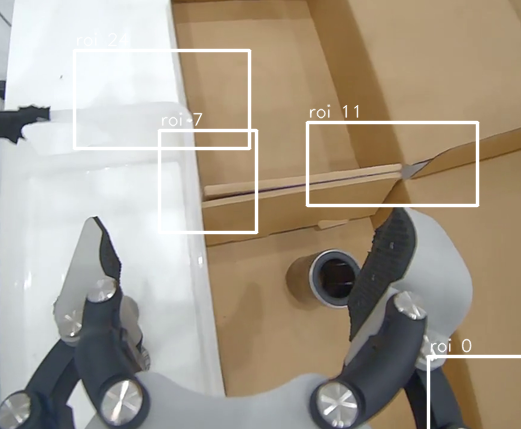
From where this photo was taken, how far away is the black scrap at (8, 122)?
22 centimeters.
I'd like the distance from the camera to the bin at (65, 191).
30 centimeters.
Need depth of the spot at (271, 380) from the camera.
29 centimeters.
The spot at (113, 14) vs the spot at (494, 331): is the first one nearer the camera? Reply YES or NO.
NO.
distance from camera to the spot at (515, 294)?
25 centimeters.
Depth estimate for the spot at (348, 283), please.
26 centimeters.
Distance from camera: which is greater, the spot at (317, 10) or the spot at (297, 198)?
The spot at (317, 10).
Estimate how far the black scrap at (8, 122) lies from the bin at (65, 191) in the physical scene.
10 centimeters.
